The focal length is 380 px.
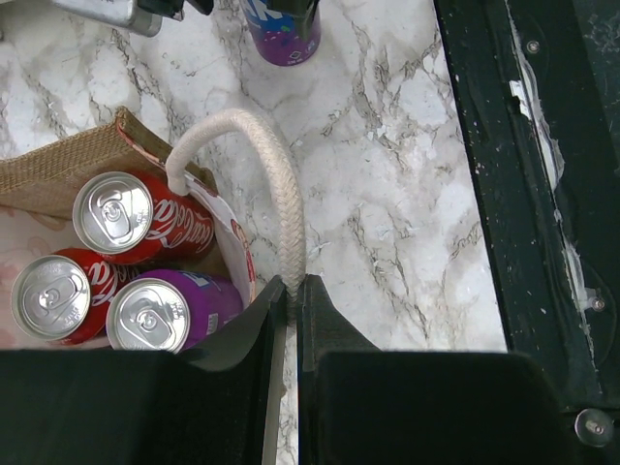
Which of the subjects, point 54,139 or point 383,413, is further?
point 54,139

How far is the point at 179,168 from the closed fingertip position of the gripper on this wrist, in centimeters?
9.3

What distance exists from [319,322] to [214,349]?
0.03 m

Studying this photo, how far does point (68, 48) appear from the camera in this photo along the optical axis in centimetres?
39.0

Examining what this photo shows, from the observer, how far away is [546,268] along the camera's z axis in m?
0.33

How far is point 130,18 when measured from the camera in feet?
0.51

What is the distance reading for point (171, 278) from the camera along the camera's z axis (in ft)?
0.80

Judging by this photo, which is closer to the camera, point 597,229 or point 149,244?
point 149,244

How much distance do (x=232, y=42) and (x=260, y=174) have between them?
141 mm

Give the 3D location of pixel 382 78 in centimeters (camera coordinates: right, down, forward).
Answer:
(6.6, -15.2, 36.2)

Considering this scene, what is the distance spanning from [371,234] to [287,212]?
223 mm

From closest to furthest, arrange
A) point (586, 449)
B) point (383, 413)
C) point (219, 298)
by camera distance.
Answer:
point (383, 413) → point (219, 298) → point (586, 449)

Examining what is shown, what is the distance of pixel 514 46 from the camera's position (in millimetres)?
355

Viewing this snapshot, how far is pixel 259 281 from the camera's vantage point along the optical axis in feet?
1.14

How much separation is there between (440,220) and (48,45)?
43.5cm

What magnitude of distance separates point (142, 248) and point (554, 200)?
34.1 cm

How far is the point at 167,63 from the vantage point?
380mm

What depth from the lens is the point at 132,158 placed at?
0.23 metres

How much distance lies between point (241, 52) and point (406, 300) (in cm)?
28.7

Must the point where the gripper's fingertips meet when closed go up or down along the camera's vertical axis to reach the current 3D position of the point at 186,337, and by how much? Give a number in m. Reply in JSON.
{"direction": "down", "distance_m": 0.043}

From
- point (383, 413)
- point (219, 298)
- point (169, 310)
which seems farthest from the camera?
point (219, 298)

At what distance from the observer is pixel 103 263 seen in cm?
25.3

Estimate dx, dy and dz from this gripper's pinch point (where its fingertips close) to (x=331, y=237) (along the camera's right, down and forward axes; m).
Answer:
(0.024, -0.018, 0.198)

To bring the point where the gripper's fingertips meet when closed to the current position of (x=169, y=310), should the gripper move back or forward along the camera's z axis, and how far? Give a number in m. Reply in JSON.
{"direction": "forward", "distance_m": 0.085}

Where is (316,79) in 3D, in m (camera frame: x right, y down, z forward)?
(0.003, -0.153, 0.367)

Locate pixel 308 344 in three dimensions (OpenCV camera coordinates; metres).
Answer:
(-0.001, 0.023, 0.082)

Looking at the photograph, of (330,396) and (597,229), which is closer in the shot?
(330,396)
